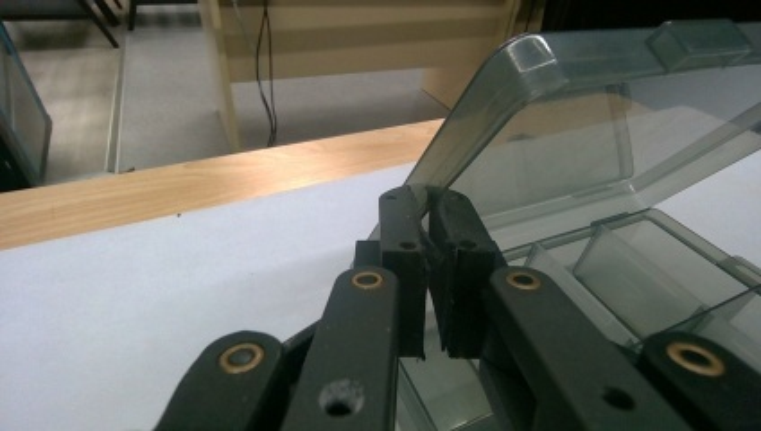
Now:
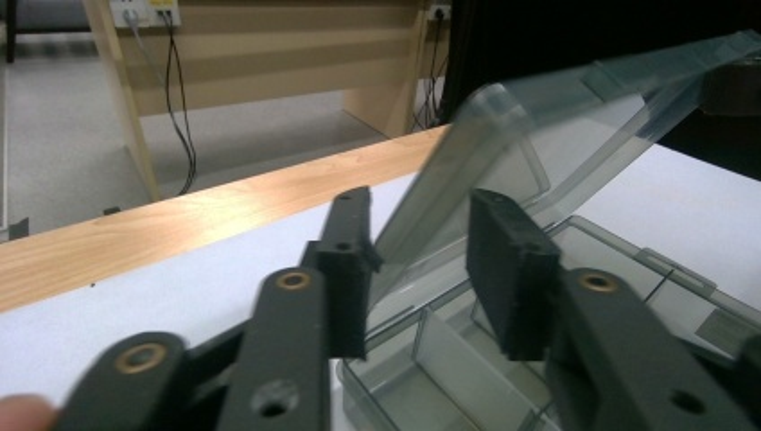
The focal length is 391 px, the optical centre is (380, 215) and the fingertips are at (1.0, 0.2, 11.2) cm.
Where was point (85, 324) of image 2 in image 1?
[170, 245]
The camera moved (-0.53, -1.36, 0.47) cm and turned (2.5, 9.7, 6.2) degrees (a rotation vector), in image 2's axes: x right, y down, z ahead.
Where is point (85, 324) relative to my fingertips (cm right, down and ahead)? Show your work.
In image 1: (170, 245)
Lens distortion: small
Corrected for the turn = (170, 245) rotated by (-2.5, -9.7, -6.2) degrees = (80, 296)
Shift in y = 296 - 324 = -28 px
Pixels from centre = 296 - 215 = 81 px
Depth = (focal length · move down - pixels from centre · move ahead) / shift = (391 · (-1.36) - 81 · 0.47) / (-28) = (-531.76 - 38.07) / (-28) = -569.83 / (-28) = 20.4 cm
Right of the camera ≈ -15.6 cm
Down from the camera ≈ 5.7 cm
From the fingertips = (right, down, depth) - fingertips = (-15.6, 5.7, 20.4) - (1.0, 0.2, 11.2) = (-16.6, 5.5, 9.2) cm
If I closed now, would that point be between the fingertips? no
